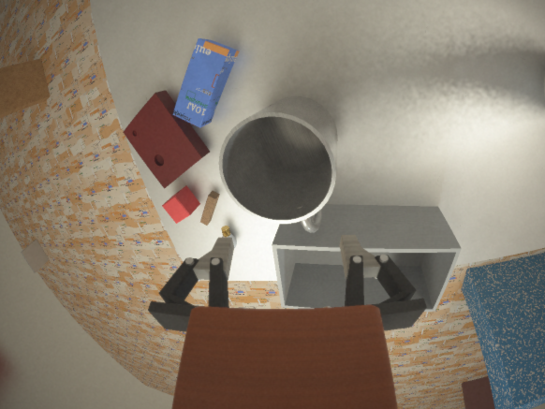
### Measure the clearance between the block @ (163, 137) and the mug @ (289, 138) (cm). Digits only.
6.8

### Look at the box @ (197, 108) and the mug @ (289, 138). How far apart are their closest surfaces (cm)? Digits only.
5.5

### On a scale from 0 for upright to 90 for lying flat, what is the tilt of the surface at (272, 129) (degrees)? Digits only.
90

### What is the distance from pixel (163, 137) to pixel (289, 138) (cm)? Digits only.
15.8

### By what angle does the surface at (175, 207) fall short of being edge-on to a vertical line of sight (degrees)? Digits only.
89

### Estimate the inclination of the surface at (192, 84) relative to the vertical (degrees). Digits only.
90

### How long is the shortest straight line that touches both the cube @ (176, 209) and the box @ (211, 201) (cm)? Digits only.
1.1

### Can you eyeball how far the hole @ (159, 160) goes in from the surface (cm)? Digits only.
0.6

